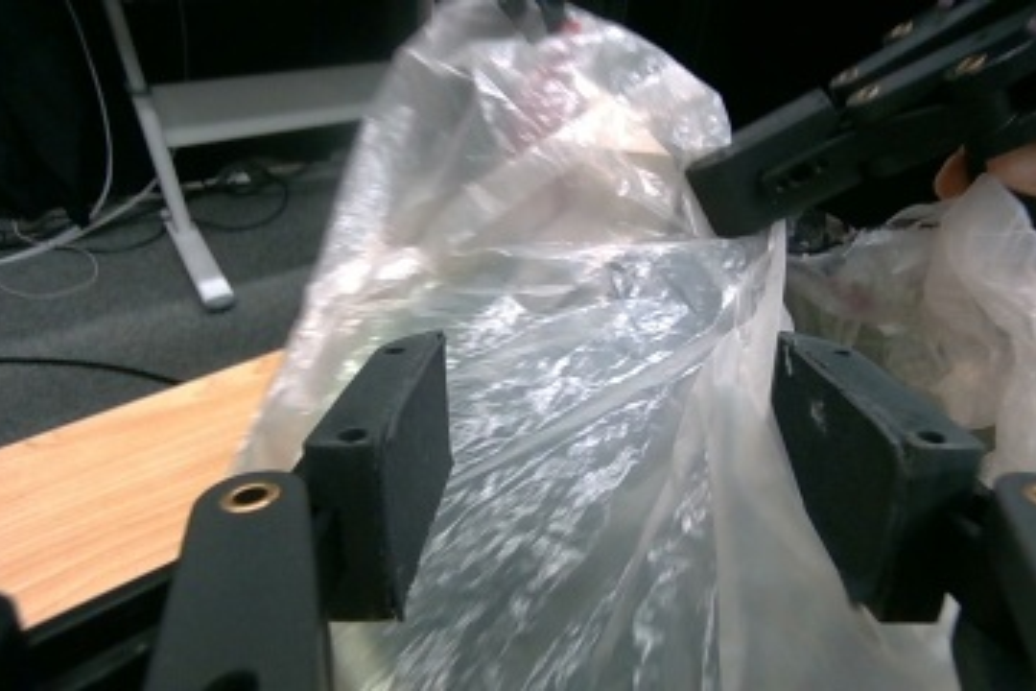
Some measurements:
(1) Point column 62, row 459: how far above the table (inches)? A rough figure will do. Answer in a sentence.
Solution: Its height is 0 in.
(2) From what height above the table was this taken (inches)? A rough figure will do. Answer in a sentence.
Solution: It's 12 in up.
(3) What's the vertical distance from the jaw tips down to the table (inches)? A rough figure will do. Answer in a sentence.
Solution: The tips are 9 in up.
